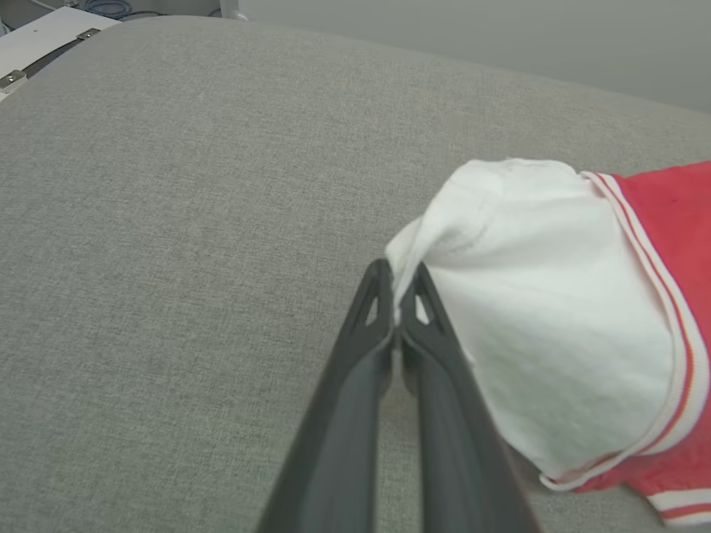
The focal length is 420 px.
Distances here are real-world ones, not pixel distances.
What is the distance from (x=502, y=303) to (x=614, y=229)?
0.060 metres

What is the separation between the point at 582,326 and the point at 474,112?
24.3 cm

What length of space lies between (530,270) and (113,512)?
0.176 metres

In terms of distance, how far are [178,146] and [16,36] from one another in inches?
26.46

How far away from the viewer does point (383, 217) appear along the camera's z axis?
244mm

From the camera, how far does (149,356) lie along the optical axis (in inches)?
7.58

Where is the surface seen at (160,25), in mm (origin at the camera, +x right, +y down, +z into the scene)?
(-184, -227, 384)

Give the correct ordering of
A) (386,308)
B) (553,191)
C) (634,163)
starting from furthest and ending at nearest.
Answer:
(634,163) > (553,191) > (386,308)

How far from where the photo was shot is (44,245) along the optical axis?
22.1 cm

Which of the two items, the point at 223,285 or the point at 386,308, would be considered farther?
the point at 223,285

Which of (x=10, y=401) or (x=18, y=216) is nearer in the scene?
(x=10, y=401)

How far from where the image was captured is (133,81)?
0.314 metres

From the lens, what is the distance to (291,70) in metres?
0.333

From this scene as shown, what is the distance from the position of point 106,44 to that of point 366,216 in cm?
30.2

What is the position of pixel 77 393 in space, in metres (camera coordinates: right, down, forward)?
(-0.118, 0.054, 0.183)

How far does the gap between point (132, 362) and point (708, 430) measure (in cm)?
22.6

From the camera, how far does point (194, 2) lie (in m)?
1.183

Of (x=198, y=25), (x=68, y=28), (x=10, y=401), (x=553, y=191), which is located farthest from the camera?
(x=68, y=28)

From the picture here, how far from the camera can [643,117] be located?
1.137 ft

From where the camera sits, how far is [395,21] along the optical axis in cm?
58.5

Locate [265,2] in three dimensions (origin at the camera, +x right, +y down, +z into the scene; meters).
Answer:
(-0.135, -0.399, 0.607)

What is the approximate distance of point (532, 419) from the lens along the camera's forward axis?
136mm
